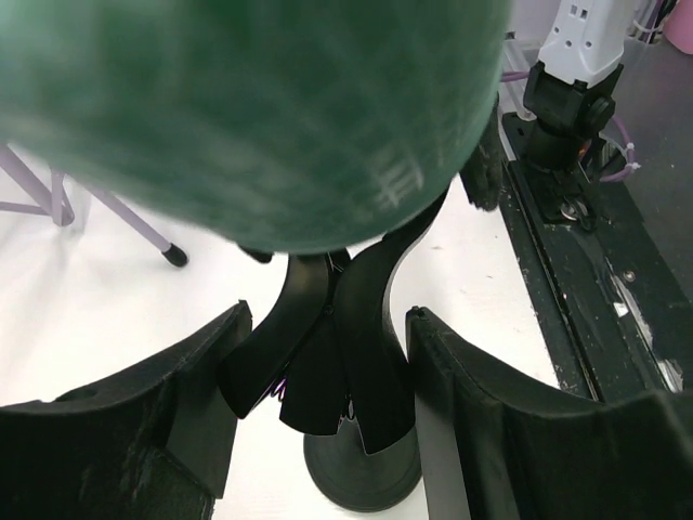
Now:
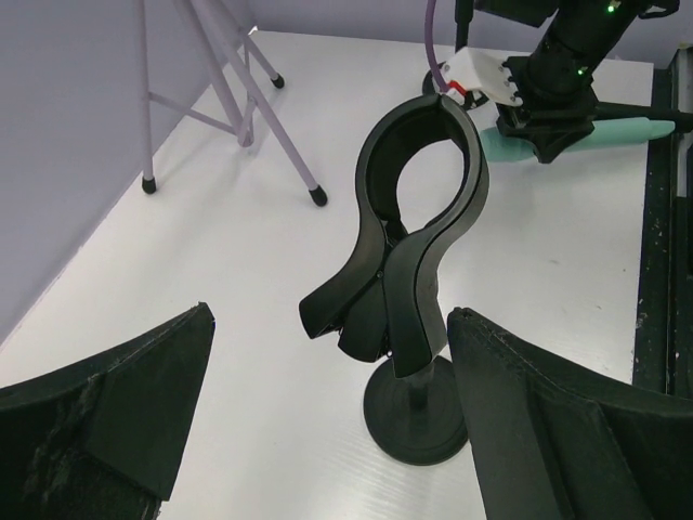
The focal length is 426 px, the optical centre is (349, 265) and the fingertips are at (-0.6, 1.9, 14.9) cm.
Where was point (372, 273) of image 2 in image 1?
[318, 310]
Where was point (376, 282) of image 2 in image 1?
[324, 319]
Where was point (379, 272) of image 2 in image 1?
[327, 307]
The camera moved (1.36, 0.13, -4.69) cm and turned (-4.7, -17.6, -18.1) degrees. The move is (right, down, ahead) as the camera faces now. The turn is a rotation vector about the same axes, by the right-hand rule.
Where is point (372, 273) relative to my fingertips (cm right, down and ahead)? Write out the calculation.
Match in image 1: (318, 310)
Lens distortion: small
Corrected for the turn = (318, 310) rotated by (4.7, 17.6, 18.1) degrees = (441, 285)
Parallax in x = 441 − 372 = 69 px
Pixels from centre = 441 − 349 = 92 px
Depth = (focal length × move right − pixels from centre × move ahead) ÷ parallax = (426 × 1.36 − 92 × (-4.69)) ÷ 69 = (579.36 − (-431.48)) ÷ 69 = 1010.84 ÷ 69 = 14.6 cm
Right of the camera = (x − centre x) × depth ÷ focal length = (372 − 349) × 14.6 ÷ 426 = 0.8 cm
Down from the camera = (y − centre y) × depth ÷ focal length = (273 − 265) × 14.6 ÷ 426 = 0.3 cm
From the fingertips = (right, down, depth) − fingertips = (0.8, 0.3, 14.6) − (-0.6, 1.9, 14.9) = (1.4, -1.6, -0.3) cm
Between the fingers? maybe
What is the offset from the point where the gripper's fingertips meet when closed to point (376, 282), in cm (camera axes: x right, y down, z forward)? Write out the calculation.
Match in image 1: (324, 319)
Lens distortion: small
Corrected for the turn = (324, 319) rotated by (4.7, 17.6, 18.1) degrees = (444, 295)
Parallax in x = 444 − 376 = 68 px
Pixels from centre = 444 − 349 = 95 px
Depth = (focal length × move right − pixels from centre × move ahead) ÷ parallax = (426 × 1.36 − 95 × (-4.69)) ÷ 68 = (579.36 − (-445.55)) ÷ 68 = 1024.91 ÷ 68 = 15.1 cm
Right of the camera = (x − centre x) × depth ÷ focal length = (376 − 349) × 15.1 ÷ 426 = 1.0 cm
Down from the camera = (y − centre y) × depth ÷ focal length = (282 − 265) × 15.1 ÷ 426 = 0.6 cm
From the fingertips = (right, down, depth) − fingertips = (1.0, 0.6, 15.1) − (-0.6, 1.9, 14.9) = (1.6, -1.3, 0.2) cm
Between the fingers? maybe
